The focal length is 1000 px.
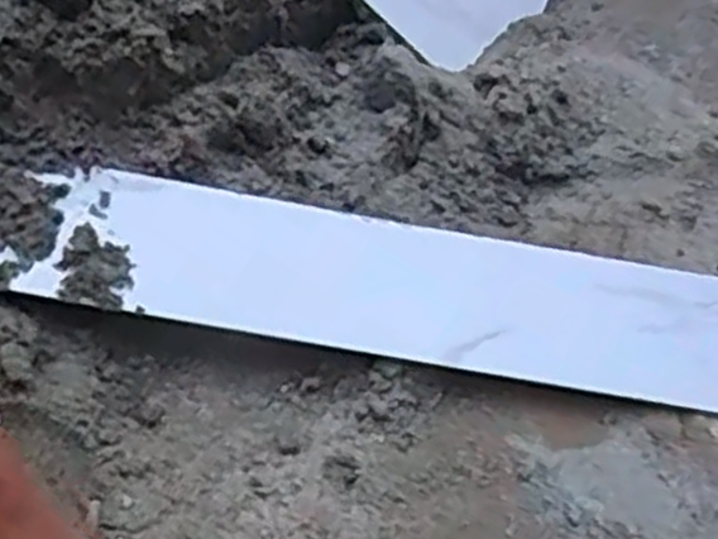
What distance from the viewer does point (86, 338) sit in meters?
0.70

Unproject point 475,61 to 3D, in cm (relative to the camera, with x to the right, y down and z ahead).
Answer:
(10.5, -18.7, 89.5)

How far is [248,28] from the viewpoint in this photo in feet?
2.55

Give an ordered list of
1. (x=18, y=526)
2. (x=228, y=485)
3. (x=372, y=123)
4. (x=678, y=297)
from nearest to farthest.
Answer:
1. (x=18, y=526)
2. (x=228, y=485)
3. (x=678, y=297)
4. (x=372, y=123)

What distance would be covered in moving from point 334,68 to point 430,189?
0.414ft

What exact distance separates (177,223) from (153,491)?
0.609 ft

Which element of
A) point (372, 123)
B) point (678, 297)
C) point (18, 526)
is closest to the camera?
point (18, 526)

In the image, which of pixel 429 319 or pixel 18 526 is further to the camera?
pixel 429 319

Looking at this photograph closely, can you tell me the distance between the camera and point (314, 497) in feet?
2.12

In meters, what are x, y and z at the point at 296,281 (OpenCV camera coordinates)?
(-0.044, 0.008, 0.696)

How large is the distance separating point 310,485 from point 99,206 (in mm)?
243

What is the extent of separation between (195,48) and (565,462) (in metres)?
0.40

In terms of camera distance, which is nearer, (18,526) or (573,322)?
(18,526)

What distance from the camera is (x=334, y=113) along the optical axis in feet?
2.65

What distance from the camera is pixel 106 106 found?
2.374 ft

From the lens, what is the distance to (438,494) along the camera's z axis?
0.65m

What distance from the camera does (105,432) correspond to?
65.4cm

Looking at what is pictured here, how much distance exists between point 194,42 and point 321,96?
0.379 ft

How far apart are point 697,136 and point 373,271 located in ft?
1.14

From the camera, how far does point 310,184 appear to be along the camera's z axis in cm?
77.4

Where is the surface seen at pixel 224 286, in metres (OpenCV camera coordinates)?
(-0.093, 0.012, 0.689)

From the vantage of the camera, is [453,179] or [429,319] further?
[453,179]

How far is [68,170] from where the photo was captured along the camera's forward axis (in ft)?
2.32
